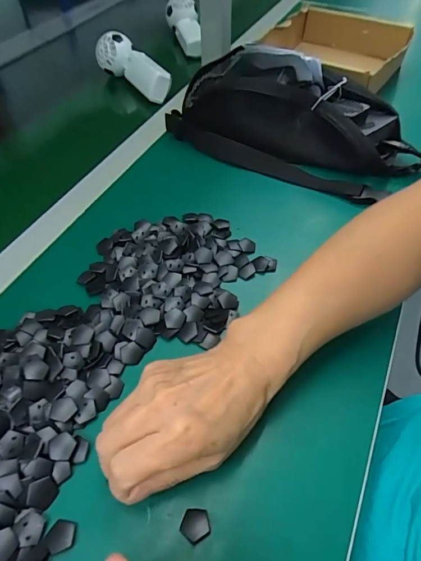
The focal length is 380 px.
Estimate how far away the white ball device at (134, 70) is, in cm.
59.6
